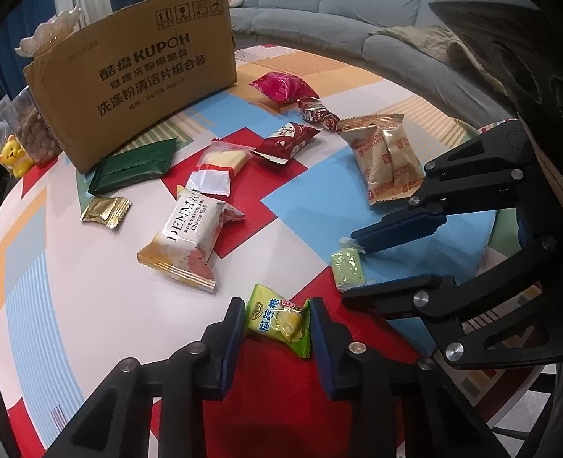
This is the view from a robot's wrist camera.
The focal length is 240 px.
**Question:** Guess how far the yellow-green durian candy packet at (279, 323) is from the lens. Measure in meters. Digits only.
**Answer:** 0.105

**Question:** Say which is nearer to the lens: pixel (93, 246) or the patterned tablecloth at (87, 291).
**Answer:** patterned tablecloth at (87, 291)

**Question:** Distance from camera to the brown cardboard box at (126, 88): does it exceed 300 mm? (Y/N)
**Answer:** N.

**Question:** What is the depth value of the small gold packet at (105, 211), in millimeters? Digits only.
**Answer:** 153

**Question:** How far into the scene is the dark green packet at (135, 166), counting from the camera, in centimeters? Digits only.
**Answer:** 17.9

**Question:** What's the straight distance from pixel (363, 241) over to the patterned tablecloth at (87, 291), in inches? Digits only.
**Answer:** 7.7

